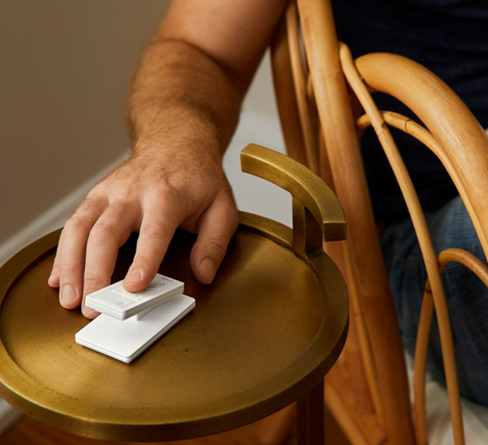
1. Can you estimate how wide the white remote control at (133, 317) actually is? Answer in cm.
5.3 cm
2. Estimate the real-world distance between the curved table handle at (304, 198) and the white remote control at (133, 317). Answer in cm.
16.6 cm
